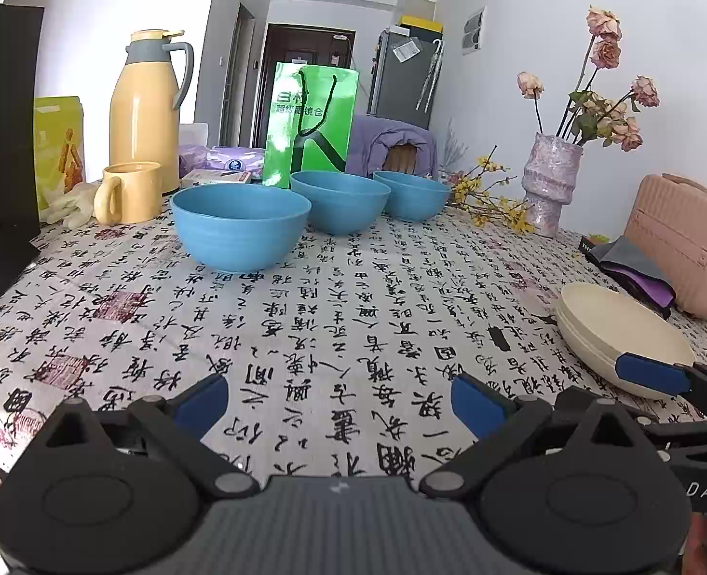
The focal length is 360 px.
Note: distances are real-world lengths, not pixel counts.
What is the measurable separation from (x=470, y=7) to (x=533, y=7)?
1032mm

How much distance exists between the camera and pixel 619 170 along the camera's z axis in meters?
0.85

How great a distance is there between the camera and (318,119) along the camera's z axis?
66.9 centimetres

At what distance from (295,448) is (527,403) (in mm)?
137

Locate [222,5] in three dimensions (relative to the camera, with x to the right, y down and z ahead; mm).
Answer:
(-1098, -2419, 2230)

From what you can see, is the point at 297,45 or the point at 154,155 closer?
the point at 154,155

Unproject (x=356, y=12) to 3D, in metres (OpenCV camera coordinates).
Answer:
(0.076, -3.645, 3.766)

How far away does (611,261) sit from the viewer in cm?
57.0

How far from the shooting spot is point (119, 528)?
1.52 inches

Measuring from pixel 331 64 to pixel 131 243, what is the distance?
4.81 m

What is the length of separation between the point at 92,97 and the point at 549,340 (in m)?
3.50

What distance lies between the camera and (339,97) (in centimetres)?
65.1

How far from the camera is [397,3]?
137.62 inches

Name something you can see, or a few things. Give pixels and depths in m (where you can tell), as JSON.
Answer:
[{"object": "yellow thermos", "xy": [147, 112], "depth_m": 0.484}, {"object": "pink case", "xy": [680, 243]}, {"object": "calligraphy cloth", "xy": [343, 315], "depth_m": 0.321}]

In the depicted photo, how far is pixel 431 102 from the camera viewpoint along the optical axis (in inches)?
114.19

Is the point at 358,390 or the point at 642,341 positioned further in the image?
the point at 642,341

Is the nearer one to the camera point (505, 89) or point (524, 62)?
point (524, 62)

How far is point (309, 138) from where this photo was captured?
0.68 m
